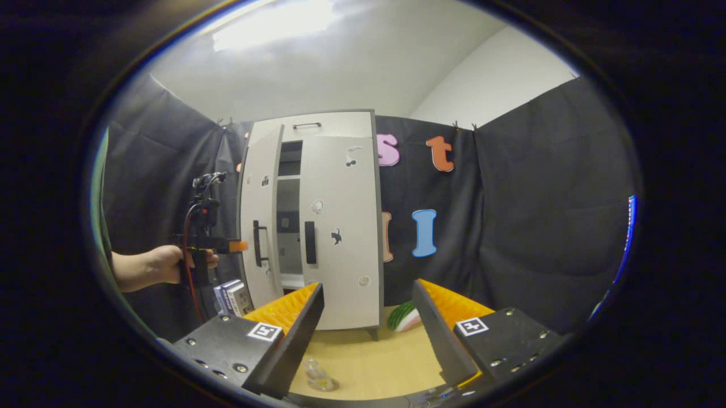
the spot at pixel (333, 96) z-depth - 198 cm
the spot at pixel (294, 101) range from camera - 193 cm
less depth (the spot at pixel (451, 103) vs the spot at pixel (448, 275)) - the spot at pixel (448, 275)
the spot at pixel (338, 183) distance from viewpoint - 57 cm
